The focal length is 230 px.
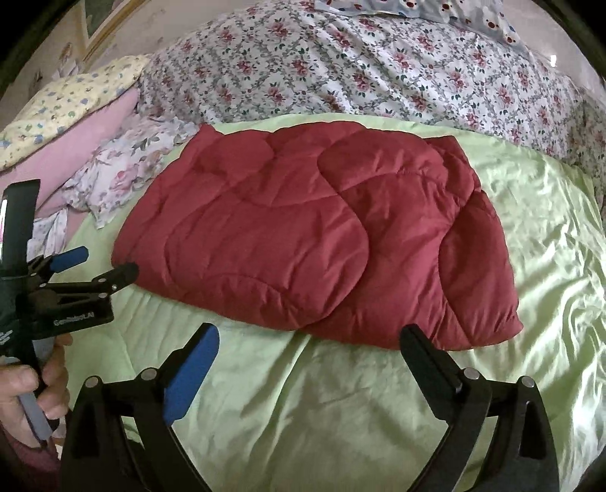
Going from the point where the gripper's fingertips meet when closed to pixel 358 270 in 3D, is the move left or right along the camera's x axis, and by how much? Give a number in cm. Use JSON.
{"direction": "right", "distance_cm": 3.7}

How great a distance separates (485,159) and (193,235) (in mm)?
540

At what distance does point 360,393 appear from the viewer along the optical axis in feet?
0.572

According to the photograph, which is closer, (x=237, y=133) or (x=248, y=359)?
(x=248, y=359)

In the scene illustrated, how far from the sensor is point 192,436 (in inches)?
6.63

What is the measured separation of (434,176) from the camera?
21.8 cm

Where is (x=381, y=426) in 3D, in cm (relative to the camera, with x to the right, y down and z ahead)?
(6.2, 13.9, 14.8)

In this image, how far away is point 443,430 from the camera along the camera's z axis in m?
0.127

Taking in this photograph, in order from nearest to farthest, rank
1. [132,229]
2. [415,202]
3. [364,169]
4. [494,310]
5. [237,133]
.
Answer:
[494,310] → [415,202] → [364,169] → [132,229] → [237,133]

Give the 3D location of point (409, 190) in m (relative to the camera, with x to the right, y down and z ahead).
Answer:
(0.099, -0.065, 0.202)

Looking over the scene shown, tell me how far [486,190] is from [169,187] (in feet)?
1.699

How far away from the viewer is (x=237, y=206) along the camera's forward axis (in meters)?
0.221

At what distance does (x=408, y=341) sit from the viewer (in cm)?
9.3

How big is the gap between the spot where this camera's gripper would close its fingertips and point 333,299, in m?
0.043

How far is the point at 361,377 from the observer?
18.5 cm

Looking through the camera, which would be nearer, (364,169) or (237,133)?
(364,169)

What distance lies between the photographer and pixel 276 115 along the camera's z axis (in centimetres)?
53.2

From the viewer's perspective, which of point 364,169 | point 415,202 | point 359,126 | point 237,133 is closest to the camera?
point 415,202

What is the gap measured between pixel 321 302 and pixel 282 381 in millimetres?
102

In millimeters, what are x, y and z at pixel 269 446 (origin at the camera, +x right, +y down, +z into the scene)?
(-35, 176, 163)

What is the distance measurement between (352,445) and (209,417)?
146 mm

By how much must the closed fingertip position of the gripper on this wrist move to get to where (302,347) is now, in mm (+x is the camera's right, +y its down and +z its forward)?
(-5, 56, 98)

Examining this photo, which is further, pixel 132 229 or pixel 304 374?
pixel 132 229

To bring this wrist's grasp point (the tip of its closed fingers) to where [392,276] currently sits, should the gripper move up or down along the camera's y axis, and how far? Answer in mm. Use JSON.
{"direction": "up", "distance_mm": 23}

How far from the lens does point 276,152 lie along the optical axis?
0.954ft

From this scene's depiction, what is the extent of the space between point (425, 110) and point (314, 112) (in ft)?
0.910

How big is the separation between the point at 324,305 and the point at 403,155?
18.7 cm
